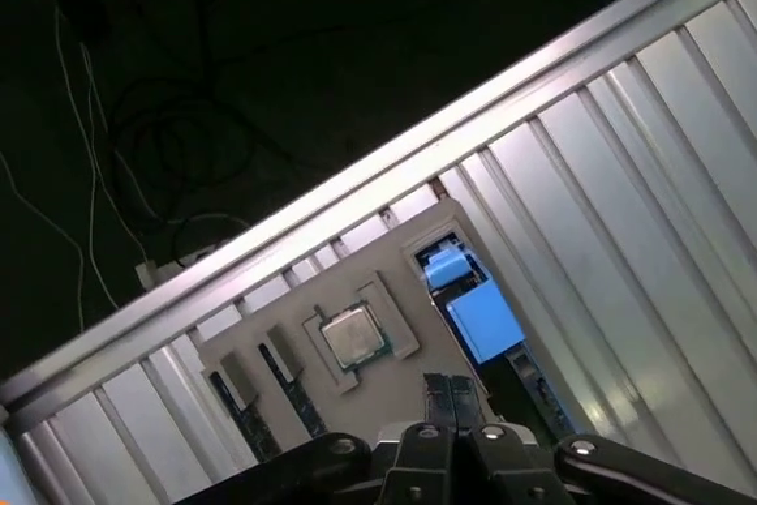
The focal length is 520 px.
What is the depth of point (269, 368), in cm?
32.2
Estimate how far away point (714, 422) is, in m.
0.35
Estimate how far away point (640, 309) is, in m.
0.35
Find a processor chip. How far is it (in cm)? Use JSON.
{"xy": [355, 338], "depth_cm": 33.6}
